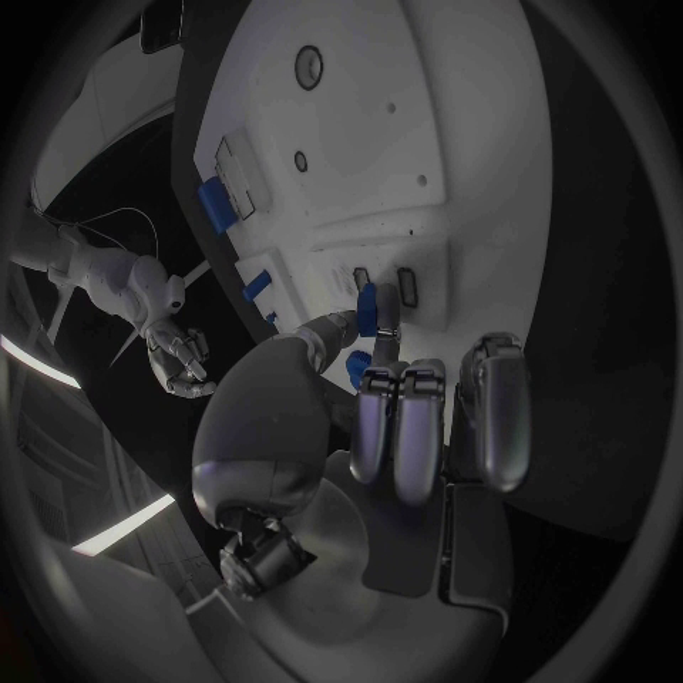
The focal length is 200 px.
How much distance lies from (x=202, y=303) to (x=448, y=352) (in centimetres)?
127.7

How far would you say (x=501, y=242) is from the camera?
0.233 ft

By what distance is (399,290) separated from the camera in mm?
123

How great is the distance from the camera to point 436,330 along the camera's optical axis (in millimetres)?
120

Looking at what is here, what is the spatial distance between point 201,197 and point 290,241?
146mm

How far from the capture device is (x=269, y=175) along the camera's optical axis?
144mm

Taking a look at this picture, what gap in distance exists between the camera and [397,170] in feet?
0.258

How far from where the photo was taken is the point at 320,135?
3.50 inches

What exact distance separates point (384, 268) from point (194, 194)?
452 mm

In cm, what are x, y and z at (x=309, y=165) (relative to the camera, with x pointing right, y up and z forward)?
(-2.3, 9.3, 10.7)

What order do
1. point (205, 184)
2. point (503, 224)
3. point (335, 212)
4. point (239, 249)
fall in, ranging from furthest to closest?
point (239, 249), point (205, 184), point (335, 212), point (503, 224)

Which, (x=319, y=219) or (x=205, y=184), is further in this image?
(x=205, y=184)

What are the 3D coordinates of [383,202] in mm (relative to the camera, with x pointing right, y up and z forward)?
(21, 61, 94)

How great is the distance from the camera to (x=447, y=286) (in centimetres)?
9.9

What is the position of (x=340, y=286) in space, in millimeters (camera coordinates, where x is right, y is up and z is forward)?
(-3, 37, 160)

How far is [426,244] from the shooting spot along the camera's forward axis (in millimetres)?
93

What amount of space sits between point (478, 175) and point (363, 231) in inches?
3.06

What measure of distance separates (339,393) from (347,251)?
0.256 metres

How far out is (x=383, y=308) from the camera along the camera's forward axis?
0.120 meters

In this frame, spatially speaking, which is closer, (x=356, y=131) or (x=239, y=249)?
(x=356, y=131)

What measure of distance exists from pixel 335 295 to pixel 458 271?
0.106 m

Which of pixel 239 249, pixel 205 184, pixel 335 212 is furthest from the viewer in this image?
pixel 239 249

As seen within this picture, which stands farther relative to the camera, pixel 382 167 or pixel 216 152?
pixel 216 152
